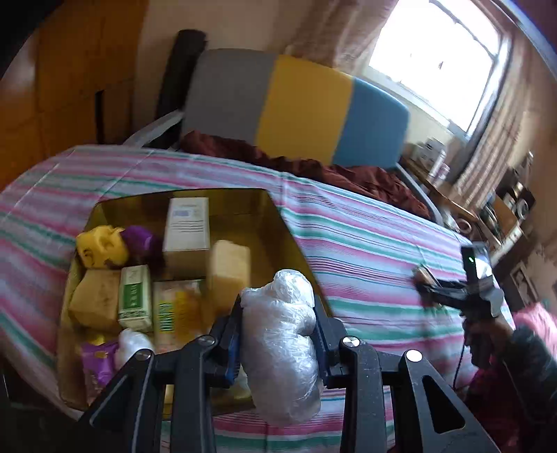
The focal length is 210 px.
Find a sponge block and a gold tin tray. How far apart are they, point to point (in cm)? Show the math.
Sponge block: at (229, 260), depth ≈ 20.2 cm
Gold tin tray: at (242, 216), depth ≈ 34.8 cm
Gap across the image ≈ 6.2 cm
Depth gap = 34.8 - 20.2 = 14.6 cm
Straight-line distance = √(gap across the image² + depth gap²) = √(6.2² + 14.6²) = 15.9 cm
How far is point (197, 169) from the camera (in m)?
0.427
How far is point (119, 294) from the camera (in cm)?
17.3
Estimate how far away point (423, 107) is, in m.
1.012
